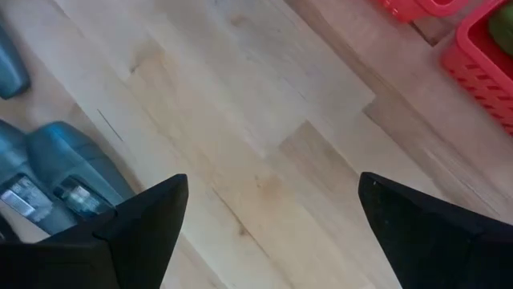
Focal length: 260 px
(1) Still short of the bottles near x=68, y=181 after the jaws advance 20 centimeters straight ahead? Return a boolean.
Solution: False
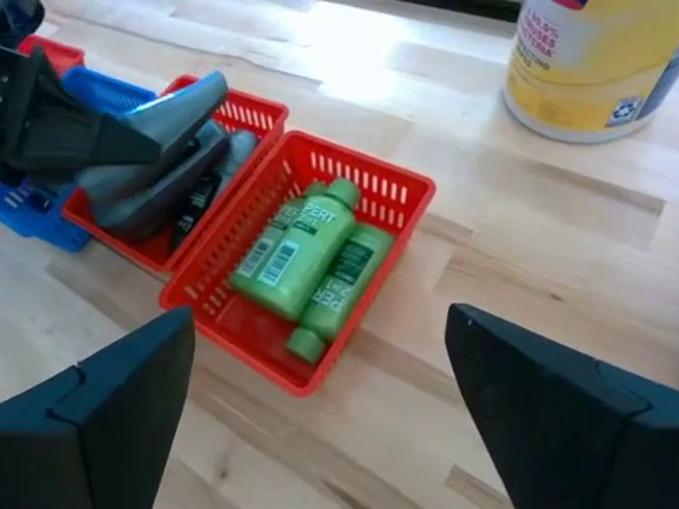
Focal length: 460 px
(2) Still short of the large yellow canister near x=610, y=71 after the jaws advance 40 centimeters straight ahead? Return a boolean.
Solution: False
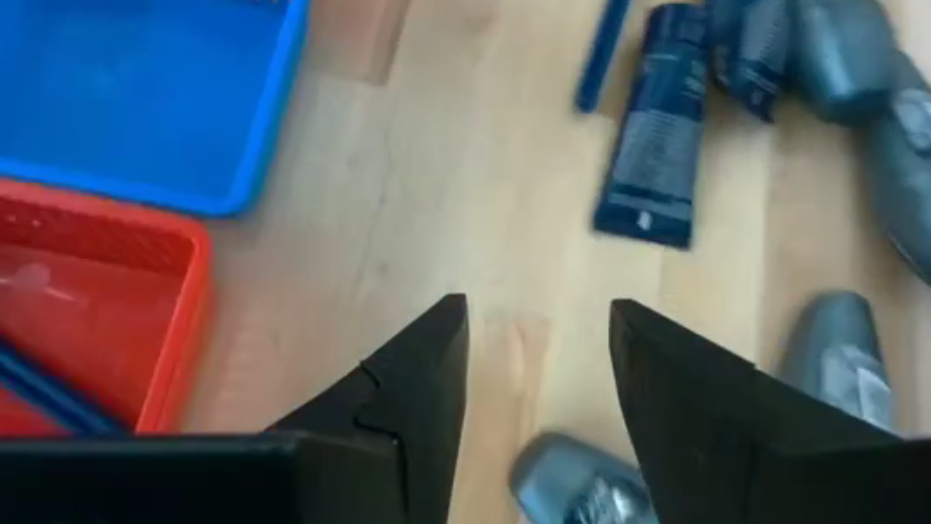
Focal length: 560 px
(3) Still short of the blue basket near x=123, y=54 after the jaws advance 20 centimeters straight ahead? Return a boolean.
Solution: False
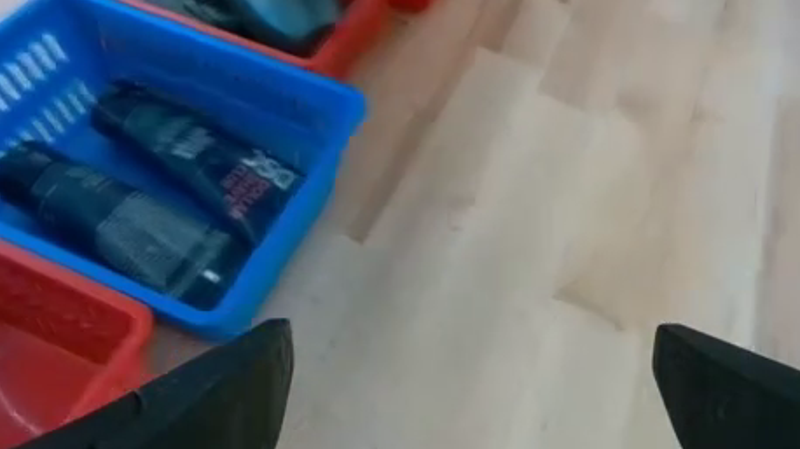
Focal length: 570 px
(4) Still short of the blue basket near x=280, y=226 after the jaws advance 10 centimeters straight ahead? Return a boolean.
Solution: False
